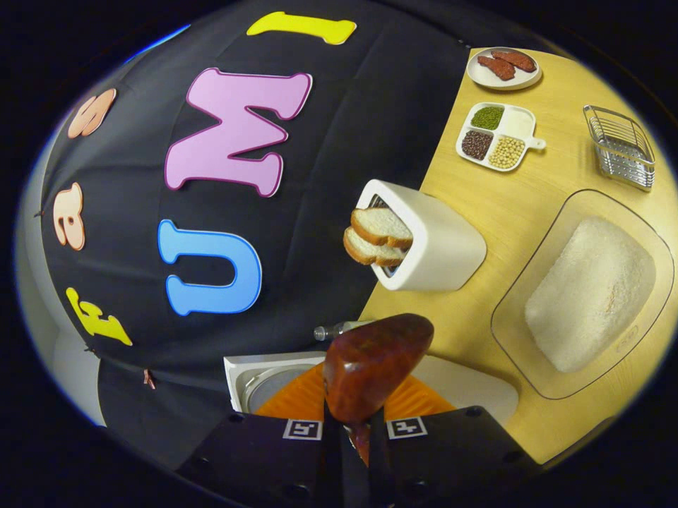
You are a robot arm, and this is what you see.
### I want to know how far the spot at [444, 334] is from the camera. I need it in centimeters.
Approximately 40.7 centimeters

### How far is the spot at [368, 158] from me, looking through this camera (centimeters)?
Approximately 51.8 centimeters

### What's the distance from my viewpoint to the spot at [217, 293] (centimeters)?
Approximately 58.1 centimeters

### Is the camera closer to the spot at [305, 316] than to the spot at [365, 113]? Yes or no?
No

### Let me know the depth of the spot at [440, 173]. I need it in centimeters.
Approximately 45.6 centimeters

